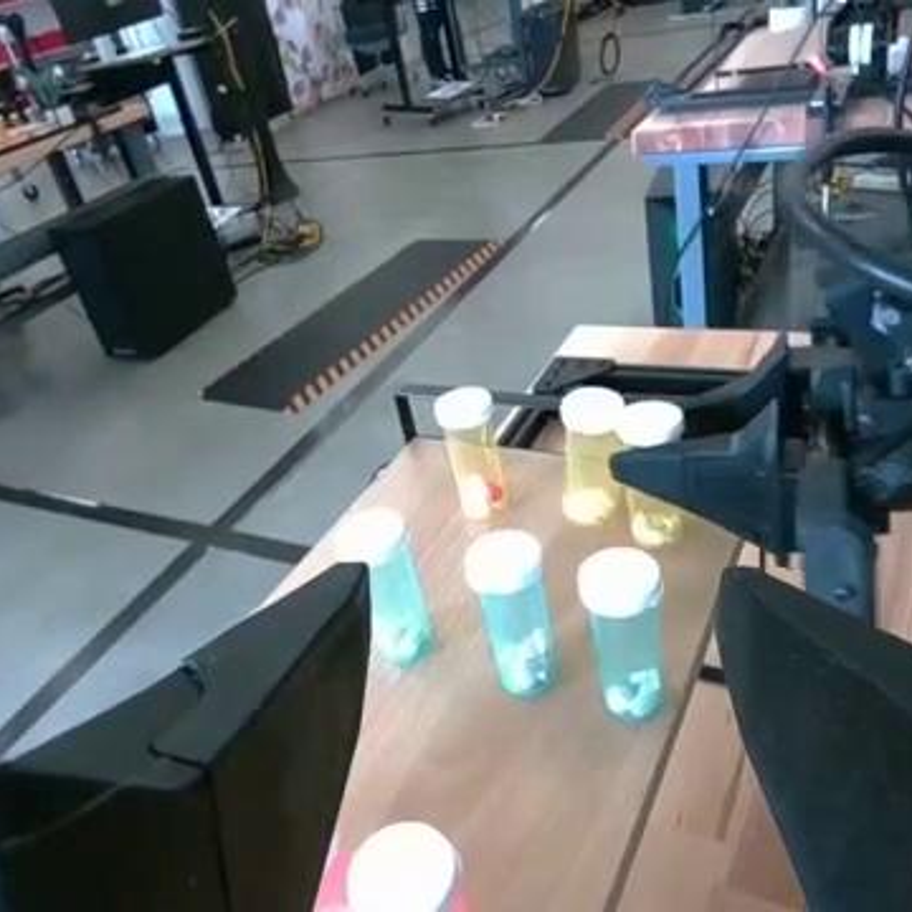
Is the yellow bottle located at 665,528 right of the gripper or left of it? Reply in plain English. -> Right!
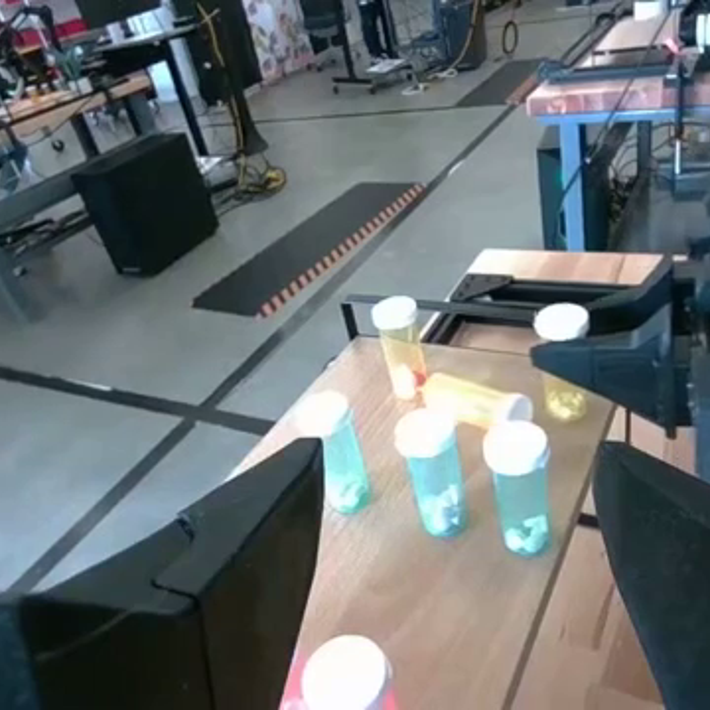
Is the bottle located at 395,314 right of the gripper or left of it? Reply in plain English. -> Left!
